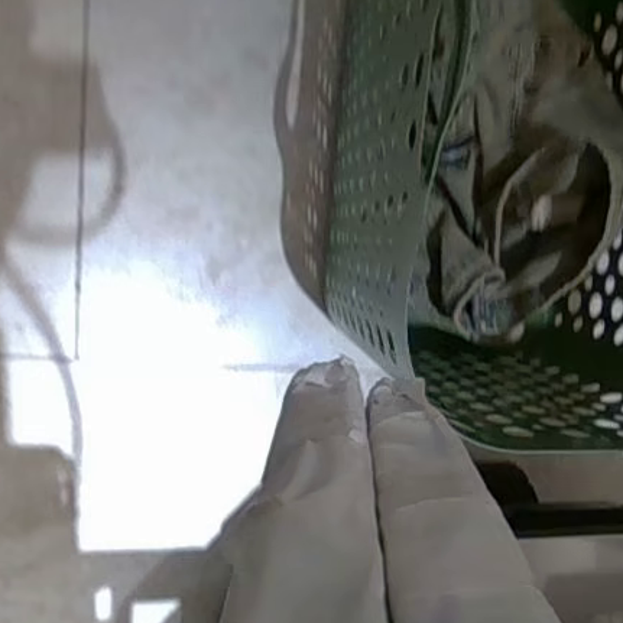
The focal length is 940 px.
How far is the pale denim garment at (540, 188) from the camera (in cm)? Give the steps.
Real span ≈ 25.8 cm
Endpoints: (506, 341), (577, 29)
Span in pixels = √((577 − 506)² + (341 − 29)²) = 320 px
Depth = focal length × real span ÷ span in pixels = 940 × 25.8 ÷ 320 = 75.8 cm
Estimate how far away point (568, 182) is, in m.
0.746
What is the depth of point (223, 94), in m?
0.785
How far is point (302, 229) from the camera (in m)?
0.819
